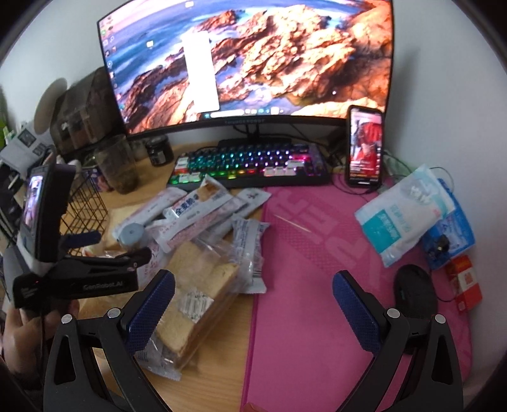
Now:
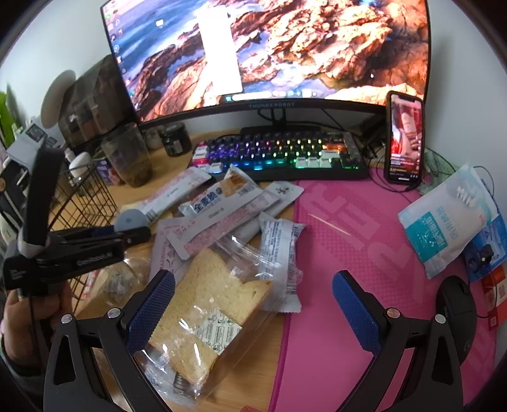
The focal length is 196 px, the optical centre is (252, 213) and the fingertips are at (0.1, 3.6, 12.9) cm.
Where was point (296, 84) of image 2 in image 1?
[265, 103]
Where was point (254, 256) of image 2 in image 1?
[226, 247]
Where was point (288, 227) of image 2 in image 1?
[255, 224]
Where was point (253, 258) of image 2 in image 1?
[225, 249]
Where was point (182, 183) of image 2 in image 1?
[165, 192]
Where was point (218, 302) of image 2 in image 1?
[195, 281]
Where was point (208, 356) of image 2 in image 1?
[186, 325]
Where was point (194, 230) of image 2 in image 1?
[175, 230]
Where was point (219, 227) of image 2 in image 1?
[196, 226]
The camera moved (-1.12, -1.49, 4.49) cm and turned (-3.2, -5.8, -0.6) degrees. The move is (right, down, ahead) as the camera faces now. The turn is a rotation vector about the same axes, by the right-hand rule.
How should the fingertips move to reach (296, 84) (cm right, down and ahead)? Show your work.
Match in image 1: (265, 103)
Lens distortion: too large to triangulate
Estimated depth ≈ 24.5 cm
Right of the camera ≈ 6.6 cm
Down from the camera ≈ -19.4 cm
Offset = (right, down, depth) − fingertips = (6.6, -19.4, 24.5) − (0.1, 3.6, 12.9) = (6.5, -23.0, 11.6) cm
Would closing now pinch that exact spot? no
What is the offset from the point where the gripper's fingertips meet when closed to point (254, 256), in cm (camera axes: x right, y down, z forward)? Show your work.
Match in image 1: (226, 247)
Lens distortion: small
Corrected for the turn = (226, 247) rotated by (3.2, 5.8, 0.6) degrees = (246, 235)
Shift in y = 235 − 256 = -21 px
Pixels from centre = 235 − 213 = 22 px
Depth = (focal length × move down − pixels from centre × move ahead) / shift = (196 × (-1.49) − 22 × 4.49) / (-21) = (-292.04 − 98.78) / (-21) = -390.82 / (-21) = 18.6 cm
Right of the camera = (x − centre x) × depth / focal length = (254 − 252) × 18.6 / 196 = 0.2 cm
Down from the camera = (y − centre y) × depth / focal length = (256 − 213) × 18.6 / 196 = 4.1 cm
Offset = (right, down, depth) − fingertips = (0.2, 4.1, 18.6) − (0.1, 3.6, 12.9) = (0.1, 0.5, 5.7) cm
Would closing now pinch that exact spot? no
